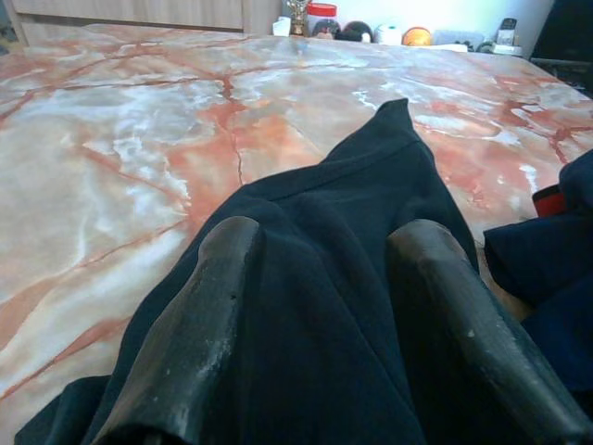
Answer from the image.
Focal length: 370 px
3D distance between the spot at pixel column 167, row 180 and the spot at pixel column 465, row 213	19.6 centimetres
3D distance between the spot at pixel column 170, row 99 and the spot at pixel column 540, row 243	33.4 centimetres
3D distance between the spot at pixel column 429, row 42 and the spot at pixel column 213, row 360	147.4 centimetres
